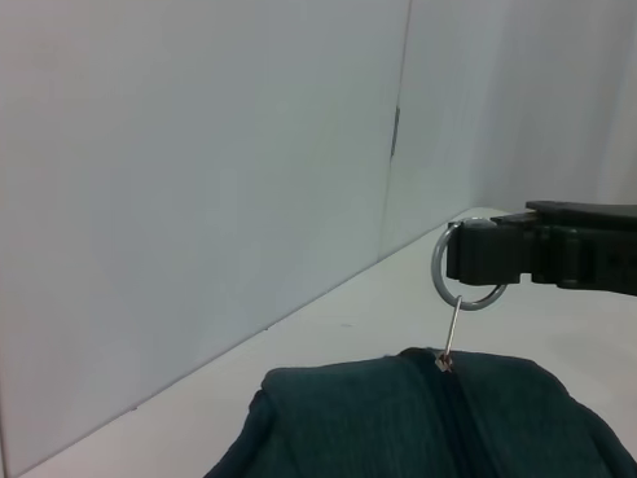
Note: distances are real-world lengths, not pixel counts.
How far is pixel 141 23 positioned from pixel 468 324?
1.189ft

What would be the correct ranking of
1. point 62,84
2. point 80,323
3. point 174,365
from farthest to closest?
1. point 174,365
2. point 80,323
3. point 62,84

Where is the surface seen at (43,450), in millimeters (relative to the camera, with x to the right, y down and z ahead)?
(-155, 119, 453)

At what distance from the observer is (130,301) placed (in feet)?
1.531

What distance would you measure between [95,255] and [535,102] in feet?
2.074

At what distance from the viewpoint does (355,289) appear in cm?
67.4

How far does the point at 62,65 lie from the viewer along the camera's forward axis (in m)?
0.376

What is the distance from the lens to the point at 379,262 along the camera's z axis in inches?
28.43

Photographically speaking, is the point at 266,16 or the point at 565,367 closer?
the point at 266,16

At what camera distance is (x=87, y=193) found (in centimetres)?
41.3

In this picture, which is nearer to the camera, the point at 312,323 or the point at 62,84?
the point at 62,84

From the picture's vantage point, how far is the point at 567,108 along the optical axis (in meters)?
1.016

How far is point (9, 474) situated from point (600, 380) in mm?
408

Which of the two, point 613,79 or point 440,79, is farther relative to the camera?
point 613,79

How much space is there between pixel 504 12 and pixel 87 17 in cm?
49.7

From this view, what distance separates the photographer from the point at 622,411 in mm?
557

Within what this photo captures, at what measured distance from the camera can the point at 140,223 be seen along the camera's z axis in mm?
452

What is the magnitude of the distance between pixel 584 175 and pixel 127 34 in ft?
3.047

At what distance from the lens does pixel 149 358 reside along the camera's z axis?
0.499 meters

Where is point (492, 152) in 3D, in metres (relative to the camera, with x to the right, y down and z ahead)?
(0.190, -0.095, 0.859)

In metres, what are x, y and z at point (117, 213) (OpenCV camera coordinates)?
(-0.110, -0.014, 0.435)

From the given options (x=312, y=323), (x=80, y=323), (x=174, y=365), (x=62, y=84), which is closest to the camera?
(x=62, y=84)

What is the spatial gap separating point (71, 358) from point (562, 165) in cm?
80.9
